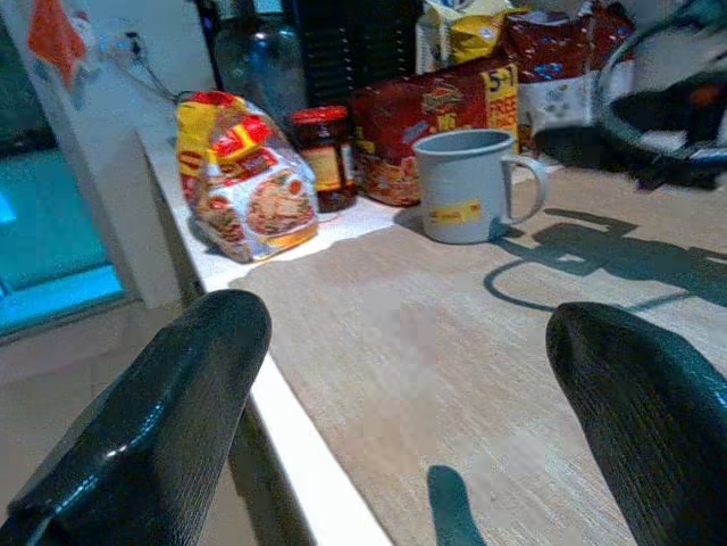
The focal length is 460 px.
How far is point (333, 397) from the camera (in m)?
0.24
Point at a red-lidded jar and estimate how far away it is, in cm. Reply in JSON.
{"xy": [319, 127], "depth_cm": 48.1}
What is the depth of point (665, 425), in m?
0.07
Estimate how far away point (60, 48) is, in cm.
106.0
